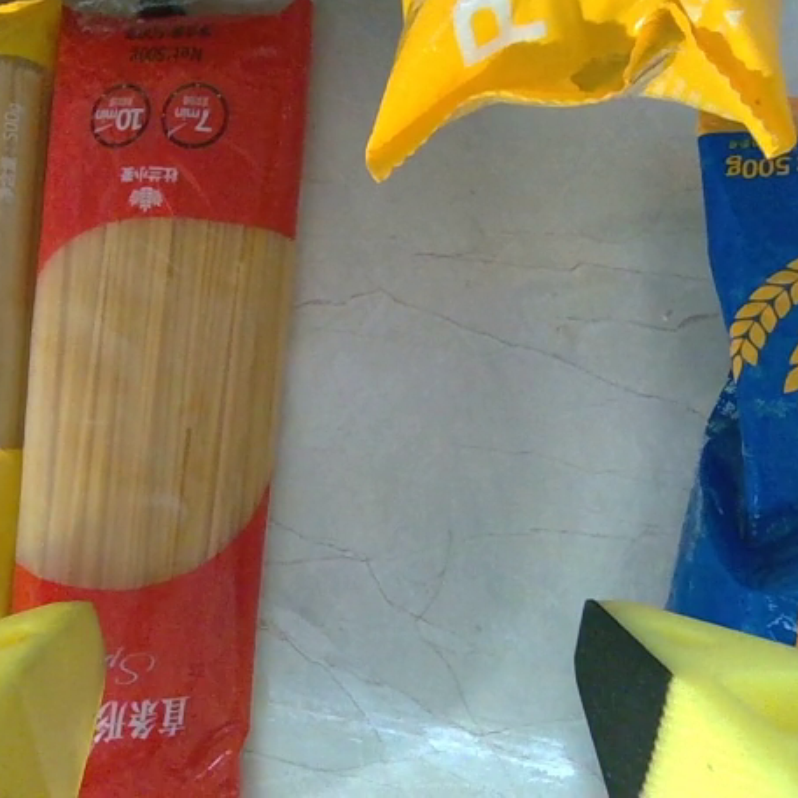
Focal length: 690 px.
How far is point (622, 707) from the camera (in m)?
0.080
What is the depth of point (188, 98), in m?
0.209
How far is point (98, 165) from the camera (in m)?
0.213
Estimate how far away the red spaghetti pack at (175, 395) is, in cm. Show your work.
True size ≈ 8.0 cm
Opposite edges: (28, 383), (277, 404)
Size in pixels = √((277 - 28)² + (404 - 383)²) = 250 px
Depth = focal length · true size / size in pixels = 690 · 8.0 / 250 = 22.1 cm
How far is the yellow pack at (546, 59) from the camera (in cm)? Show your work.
True size ≈ 6.4 cm
Opposite edges: (394, 69), (778, 45)
Size in pixels = √((778 - 394)² + (69 - 45)²) = 385 px
Depth = focal length · true size / size in pixels = 690 · 6.4 / 385 = 11.5 cm
